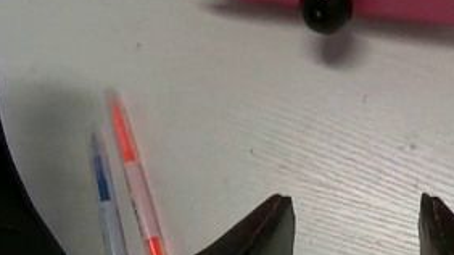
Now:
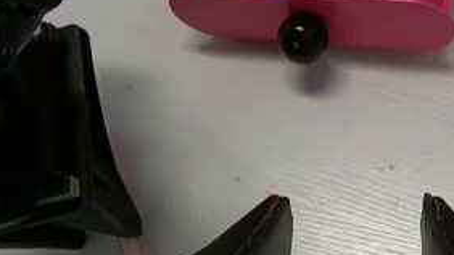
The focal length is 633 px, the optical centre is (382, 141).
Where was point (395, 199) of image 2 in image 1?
[414, 180]
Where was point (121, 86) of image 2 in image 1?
[130, 44]
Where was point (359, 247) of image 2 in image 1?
[377, 229]
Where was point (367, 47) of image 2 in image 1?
[392, 18]
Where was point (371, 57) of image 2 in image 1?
[395, 28]
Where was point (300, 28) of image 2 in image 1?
out of view
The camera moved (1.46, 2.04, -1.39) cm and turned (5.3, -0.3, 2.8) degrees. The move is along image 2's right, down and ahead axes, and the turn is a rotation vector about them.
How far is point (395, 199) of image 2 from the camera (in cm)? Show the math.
In image 1: (414, 180)
Lens distortion: small
Corrected for the turn = (414, 180) rotated by (-5.3, 0.3, -2.8) degrees = (421, 238)
Shift in y = 238 - 199 = 39 px
Pixels from centre = 238 - 141 = 97 px
Depth = (focal length × move down - pixels from centre × move ahead) / shift = (633 × 2.04 - 97 × (-1.39)) / 39 = (1291.32 - (-134.83)) / 39 = 1426.15 / 39 = 36.6 cm
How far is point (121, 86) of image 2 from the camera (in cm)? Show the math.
In image 1: (130, 44)
Lens distortion: small
Corrected for the turn = (130, 44) rotated by (-5.3, 0.3, -2.8) degrees = (133, 116)
Shift in y = 116 - 86 = 30 px
Pixels from centre = 116 - 141 = -25 px
Depth = (focal length × move down - pixels from centre × move ahead) / shift = (633 × 2.04 - (-25) × (-1.39)) / 30 = (1291.32 - 34.75) / 30 = 1256.57 / 30 = 41.9 cm
